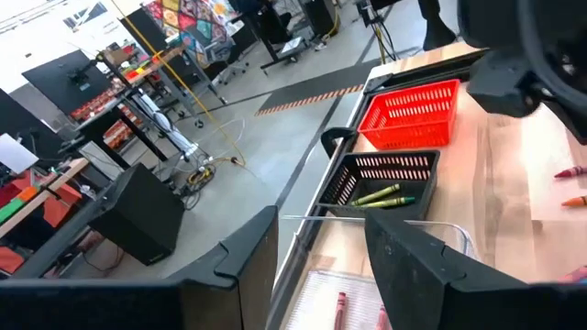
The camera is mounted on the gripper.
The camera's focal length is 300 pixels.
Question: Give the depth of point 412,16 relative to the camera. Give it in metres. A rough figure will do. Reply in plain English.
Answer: I'd estimate 3.2 m.

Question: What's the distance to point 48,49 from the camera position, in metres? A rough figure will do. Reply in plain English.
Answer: 4.1 m or so.

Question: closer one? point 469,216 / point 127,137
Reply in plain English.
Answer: Point 469,216 is the nearer one.

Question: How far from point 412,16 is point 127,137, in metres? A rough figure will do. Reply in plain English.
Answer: roughly 4.3 m

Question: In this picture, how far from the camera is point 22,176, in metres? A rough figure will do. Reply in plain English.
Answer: 2.2 m.

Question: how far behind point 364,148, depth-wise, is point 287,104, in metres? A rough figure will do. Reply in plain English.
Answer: I'd say 2.7 m.

